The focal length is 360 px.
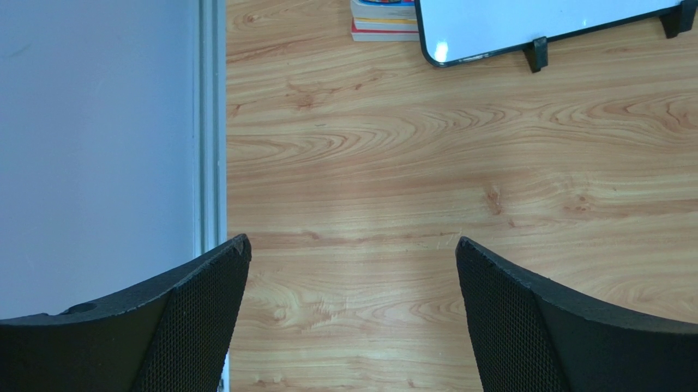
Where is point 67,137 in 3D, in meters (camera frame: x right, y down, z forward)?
(-0.272, -0.059, 0.332)

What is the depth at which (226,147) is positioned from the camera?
18.08 inches

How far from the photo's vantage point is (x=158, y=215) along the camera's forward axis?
43.6 cm

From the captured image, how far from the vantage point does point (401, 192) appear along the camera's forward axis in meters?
0.414

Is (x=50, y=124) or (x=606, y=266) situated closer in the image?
(x=50, y=124)

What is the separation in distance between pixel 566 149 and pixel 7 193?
528 mm

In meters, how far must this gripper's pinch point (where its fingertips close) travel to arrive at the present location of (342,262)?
0.273

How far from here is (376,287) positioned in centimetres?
40.7

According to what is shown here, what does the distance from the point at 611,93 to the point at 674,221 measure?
15.0 centimetres

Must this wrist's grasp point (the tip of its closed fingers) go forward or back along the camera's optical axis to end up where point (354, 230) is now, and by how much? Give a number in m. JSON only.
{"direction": "forward", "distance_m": 0.269}

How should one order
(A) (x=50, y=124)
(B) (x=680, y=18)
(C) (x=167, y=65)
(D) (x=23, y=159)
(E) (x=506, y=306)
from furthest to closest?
(C) (x=167, y=65), (B) (x=680, y=18), (A) (x=50, y=124), (D) (x=23, y=159), (E) (x=506, y=306)

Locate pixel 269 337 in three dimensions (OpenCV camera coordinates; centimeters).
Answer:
(-10.1, 16.6, 42.2)

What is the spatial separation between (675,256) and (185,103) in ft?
2.004

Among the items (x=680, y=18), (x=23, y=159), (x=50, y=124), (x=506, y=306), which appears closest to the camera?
(x=506, y=306)

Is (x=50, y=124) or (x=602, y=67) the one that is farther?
(x=602, y=67)

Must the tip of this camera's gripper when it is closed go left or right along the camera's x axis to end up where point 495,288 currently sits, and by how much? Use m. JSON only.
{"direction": "right", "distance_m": 0.043}

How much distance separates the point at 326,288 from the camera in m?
0.417

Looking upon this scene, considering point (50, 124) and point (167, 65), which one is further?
point (167, 65)

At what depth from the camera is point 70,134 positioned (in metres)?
0.336

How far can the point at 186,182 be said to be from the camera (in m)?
0.480

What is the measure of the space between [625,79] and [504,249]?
0.231m

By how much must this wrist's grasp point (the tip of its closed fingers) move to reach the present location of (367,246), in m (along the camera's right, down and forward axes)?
(0.017, 0.036, 0.265)

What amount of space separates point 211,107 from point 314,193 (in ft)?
0.626

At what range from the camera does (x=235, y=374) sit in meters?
0.424

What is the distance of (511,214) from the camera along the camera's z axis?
39.1 cm

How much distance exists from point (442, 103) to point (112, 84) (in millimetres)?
371

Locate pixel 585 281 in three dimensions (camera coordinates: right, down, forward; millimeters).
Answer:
(245, 86, 371)
